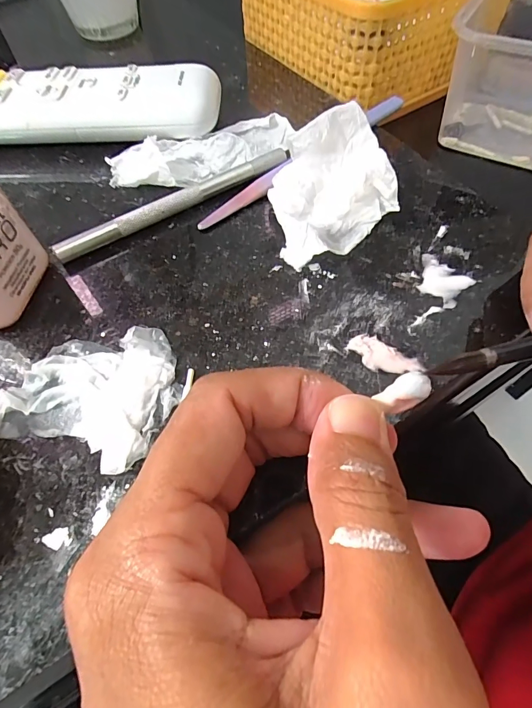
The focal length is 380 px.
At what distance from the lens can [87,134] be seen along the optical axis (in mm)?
200

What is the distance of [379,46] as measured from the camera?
203mm

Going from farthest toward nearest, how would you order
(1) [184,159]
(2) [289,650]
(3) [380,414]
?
(1) [184,159] > (3) [380,414] > (2) [289,650]

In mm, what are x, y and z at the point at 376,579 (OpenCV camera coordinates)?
(18, 37, 62)

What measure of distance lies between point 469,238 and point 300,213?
0.072 meters

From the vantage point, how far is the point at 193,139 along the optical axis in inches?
7.93

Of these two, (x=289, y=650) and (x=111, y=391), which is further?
(x=111, y=391)

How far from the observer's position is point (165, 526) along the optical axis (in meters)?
0.071

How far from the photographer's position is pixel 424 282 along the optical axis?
0.497 ft

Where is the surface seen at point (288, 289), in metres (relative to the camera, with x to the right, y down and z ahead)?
(0.009, -0.026, 0.153)

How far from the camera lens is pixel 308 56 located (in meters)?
0.234

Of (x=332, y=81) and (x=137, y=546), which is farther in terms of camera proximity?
(x=332, y=81)

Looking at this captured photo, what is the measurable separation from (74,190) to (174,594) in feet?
0.632

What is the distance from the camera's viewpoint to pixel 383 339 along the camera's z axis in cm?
13.9

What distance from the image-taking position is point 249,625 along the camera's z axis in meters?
0.067

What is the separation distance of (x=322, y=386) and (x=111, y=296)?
10.0cm

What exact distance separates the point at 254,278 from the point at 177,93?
115mm

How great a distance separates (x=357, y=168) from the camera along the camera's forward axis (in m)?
0.171

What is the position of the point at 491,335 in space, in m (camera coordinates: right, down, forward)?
(0.081, -0.007, 0.138)

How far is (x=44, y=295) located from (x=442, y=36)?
25.7 cm

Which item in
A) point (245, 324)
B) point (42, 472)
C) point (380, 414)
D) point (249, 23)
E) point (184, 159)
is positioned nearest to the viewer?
point (380, 414)

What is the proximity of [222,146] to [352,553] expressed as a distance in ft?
0.633

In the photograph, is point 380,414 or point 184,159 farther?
point 184,159
